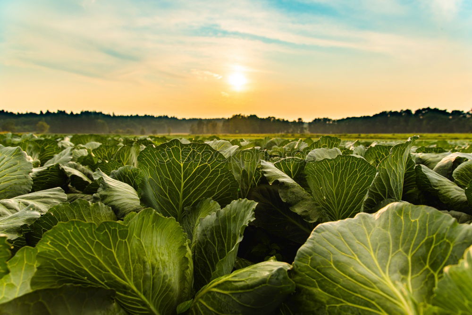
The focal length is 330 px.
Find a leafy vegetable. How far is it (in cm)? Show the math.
Pixel: (184, 177)
Edges: (142, 177), (233, 177)
Size in pixels = 233 - 142 = 91 px
Actual size ≈ 28.0 cm
Depth = focal length * actual size / size in pixels = 330 * 28.0 / 91 = 101.5 cm
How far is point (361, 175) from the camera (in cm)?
103.5
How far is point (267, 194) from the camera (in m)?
1.175
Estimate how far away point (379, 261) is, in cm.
66.6
